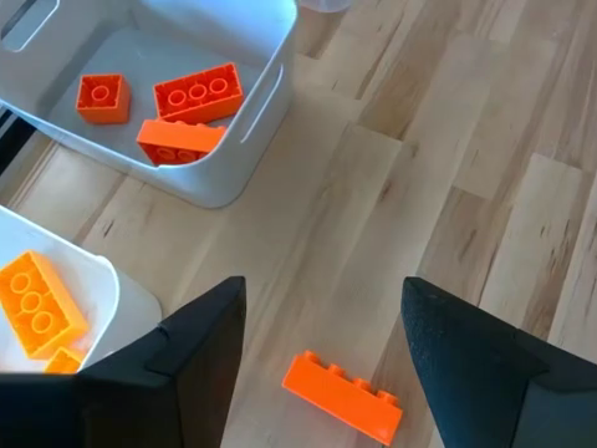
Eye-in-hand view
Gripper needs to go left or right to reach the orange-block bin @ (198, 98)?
left
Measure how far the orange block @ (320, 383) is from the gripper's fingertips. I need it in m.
0.130
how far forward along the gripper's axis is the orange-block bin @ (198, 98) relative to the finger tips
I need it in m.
0.213
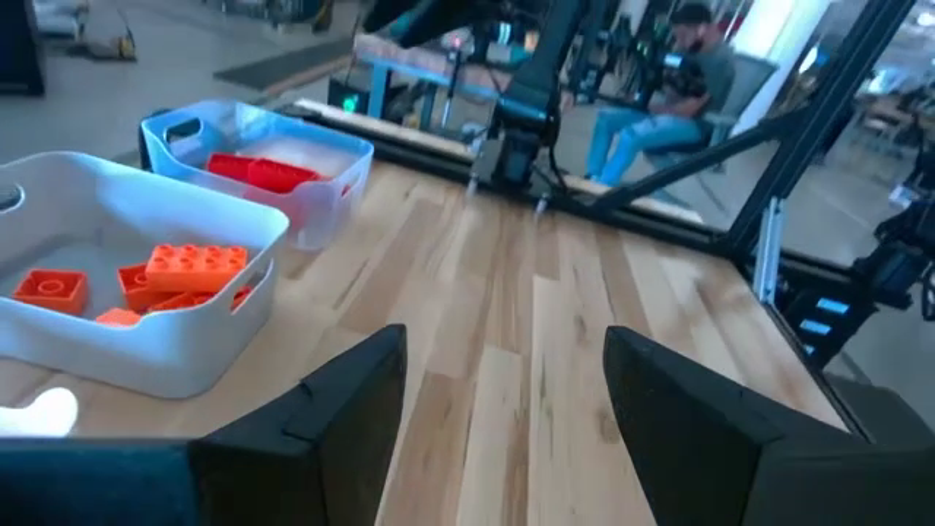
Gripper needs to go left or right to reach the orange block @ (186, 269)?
left
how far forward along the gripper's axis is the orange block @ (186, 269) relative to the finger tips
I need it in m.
0.219
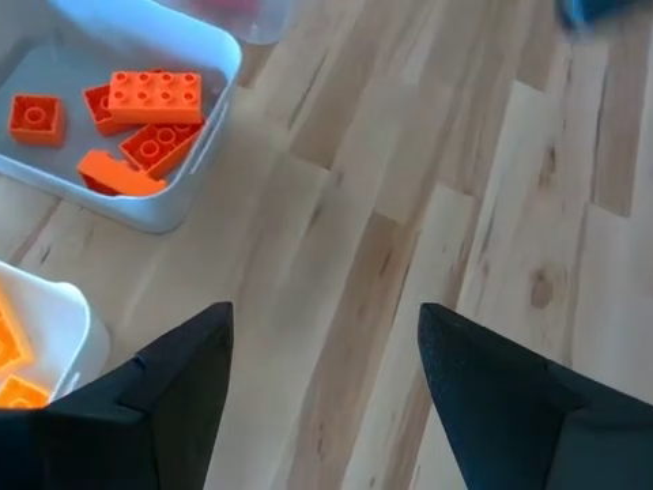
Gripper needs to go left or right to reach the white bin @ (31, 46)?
left
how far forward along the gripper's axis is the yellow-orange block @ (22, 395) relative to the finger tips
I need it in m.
0.123
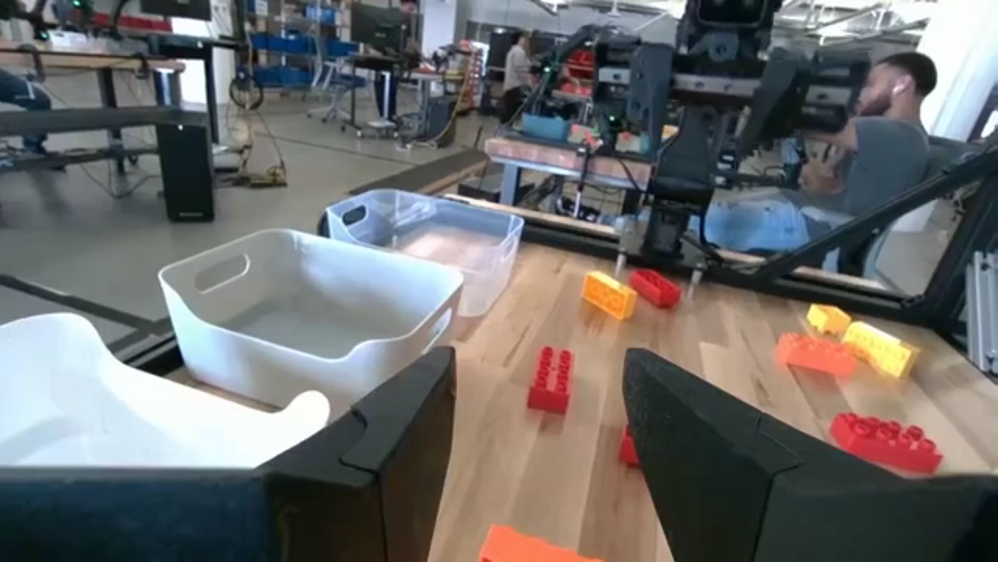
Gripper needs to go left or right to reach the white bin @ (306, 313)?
left
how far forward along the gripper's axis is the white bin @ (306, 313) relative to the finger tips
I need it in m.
0.338
